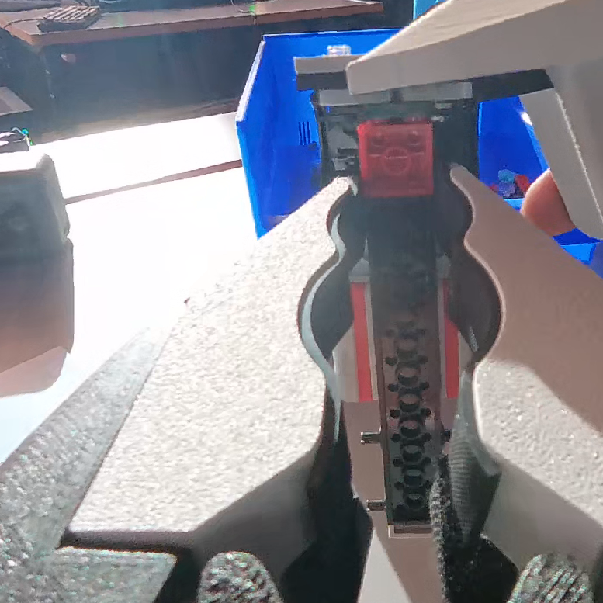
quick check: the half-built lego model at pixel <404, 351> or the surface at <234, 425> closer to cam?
The surface at <234, 425>, by the look of it.
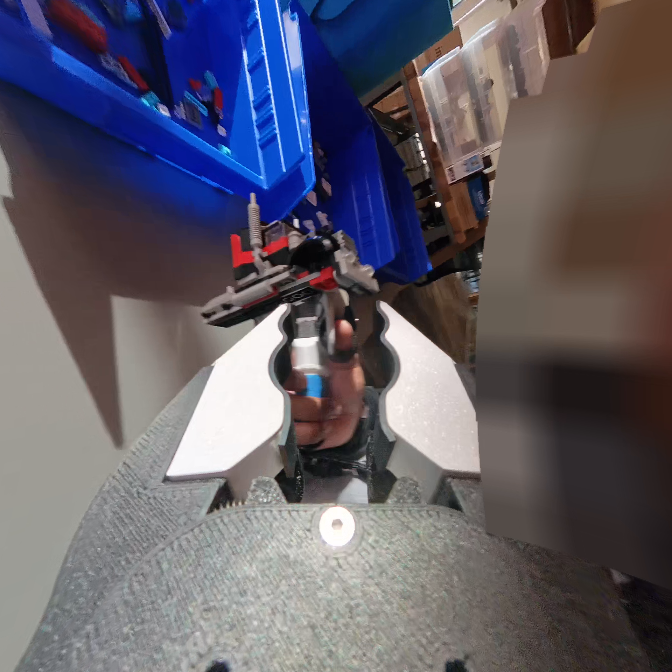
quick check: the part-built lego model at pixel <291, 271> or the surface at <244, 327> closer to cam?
The part-built lego model at pixel <291, 271>, by the look of it.
